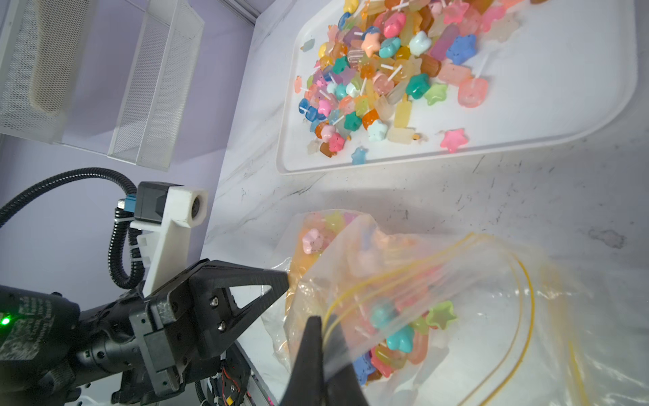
1. Who's closer to the camera, the surface at 429,61 or the surface at 581,285?
The surface at 581,285.
2. Who's closer to the camera, the surface at 582,393 or the surface at 357,28?
The surface at 582,393.
3. Who's closer to the camera, the surface at 119,209 or the surface at 225,142?
The surface at 119,209.
4. Please tell me the depth of the surface at 548,386 as seen from the camera.
About 13.9 cm.
5. The surface at 119,209 to the surface at 581,285, how far?
About 34.2 cm.
6. Between the surface at 225,142 and the surface at 429,61, what's the distance?
About 59.2 cm.
